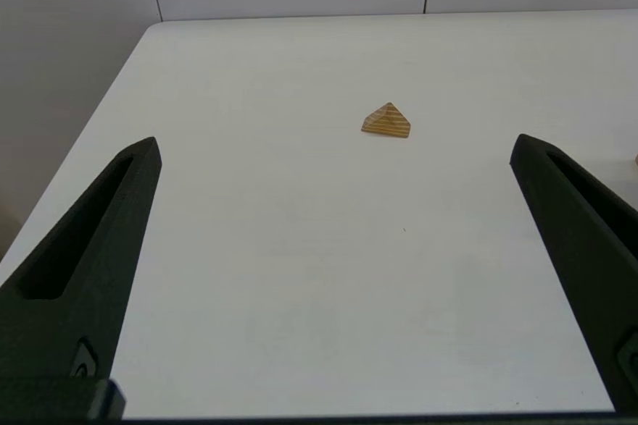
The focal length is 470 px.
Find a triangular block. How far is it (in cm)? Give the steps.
Position in the image: (386, 123)
Edges: (369, 115), (409, 122)
Span in the image = sqrt((409 - 369)**2 + (122 - 115)**2) = 41 px
True span ~ 4.2 cm
Depth = focal length * true span / span in the image = 470 * 4.2 / 41 = 48.1 cm
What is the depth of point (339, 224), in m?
0.388
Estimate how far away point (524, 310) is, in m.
0.322
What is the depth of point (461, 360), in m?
0.297
